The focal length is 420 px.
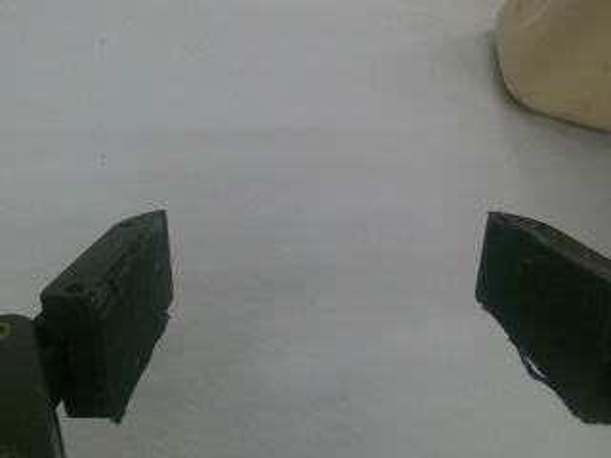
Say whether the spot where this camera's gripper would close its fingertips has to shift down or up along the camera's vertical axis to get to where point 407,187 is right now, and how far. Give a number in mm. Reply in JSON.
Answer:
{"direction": "up", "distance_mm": 20}

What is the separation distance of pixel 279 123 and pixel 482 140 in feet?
0.335

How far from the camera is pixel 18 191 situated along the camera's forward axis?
0.139m

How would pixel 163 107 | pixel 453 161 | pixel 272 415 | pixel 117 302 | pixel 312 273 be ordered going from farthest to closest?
1. pixel 453 161
2. pixel 163 107
3. pixel 312 273
4. pixel 272 415
5. pixel 117 302

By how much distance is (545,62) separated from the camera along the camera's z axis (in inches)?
8.02

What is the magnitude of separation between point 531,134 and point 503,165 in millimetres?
33

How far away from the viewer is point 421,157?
0.194m

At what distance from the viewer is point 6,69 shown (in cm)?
16.2

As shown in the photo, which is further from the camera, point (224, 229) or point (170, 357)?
point (224, 229)

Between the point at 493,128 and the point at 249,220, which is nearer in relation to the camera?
the point at 249,220

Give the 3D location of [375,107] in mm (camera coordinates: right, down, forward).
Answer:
(33, -59, 203)

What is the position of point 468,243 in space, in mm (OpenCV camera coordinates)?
(67, 6, 176)

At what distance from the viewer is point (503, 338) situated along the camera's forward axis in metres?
0.157

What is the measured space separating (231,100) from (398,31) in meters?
0.116

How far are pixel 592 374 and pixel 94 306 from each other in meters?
0.081

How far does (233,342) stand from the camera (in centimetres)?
13.2

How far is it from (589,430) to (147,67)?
0.727 feet

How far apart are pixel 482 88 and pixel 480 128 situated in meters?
0.032

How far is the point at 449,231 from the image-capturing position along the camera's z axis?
17.7cm

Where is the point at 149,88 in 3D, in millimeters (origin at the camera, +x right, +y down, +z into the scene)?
(-67, -61, 175)

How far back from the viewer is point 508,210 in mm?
190

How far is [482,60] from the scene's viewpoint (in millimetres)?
245

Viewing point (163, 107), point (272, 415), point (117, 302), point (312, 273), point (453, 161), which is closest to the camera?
point (117, 302)

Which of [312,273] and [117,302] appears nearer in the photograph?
[117,302]

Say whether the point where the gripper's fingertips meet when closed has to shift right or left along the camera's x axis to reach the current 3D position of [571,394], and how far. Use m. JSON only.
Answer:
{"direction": "right", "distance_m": 0.043}

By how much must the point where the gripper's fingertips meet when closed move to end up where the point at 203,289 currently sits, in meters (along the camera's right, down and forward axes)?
(-0.038, 0.018, 0.026)

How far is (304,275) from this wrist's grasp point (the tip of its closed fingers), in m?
0.041
